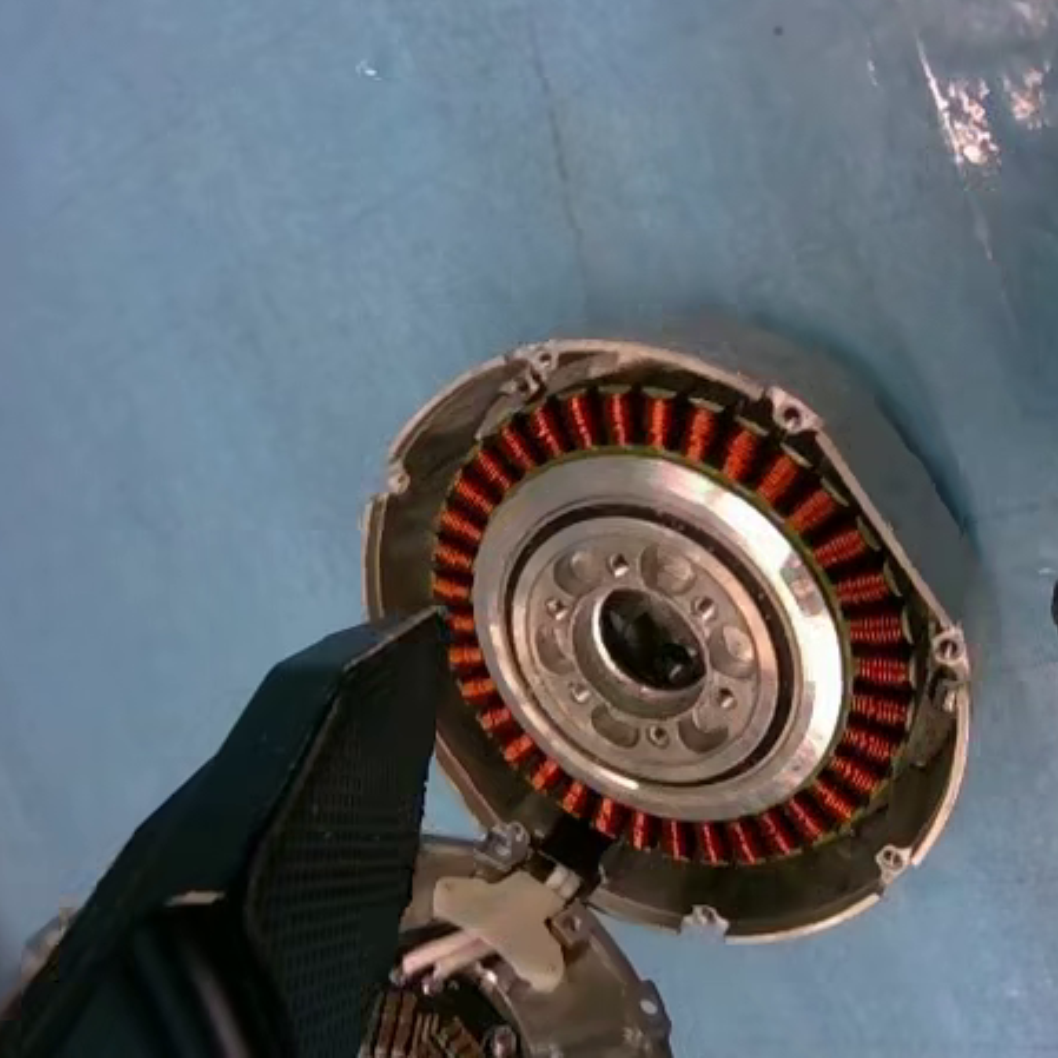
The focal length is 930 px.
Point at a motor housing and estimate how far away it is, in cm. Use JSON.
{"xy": [665, 637], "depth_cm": 14.9}
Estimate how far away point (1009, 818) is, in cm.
16.0
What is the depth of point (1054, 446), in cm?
13.4
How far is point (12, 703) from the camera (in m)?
0.30
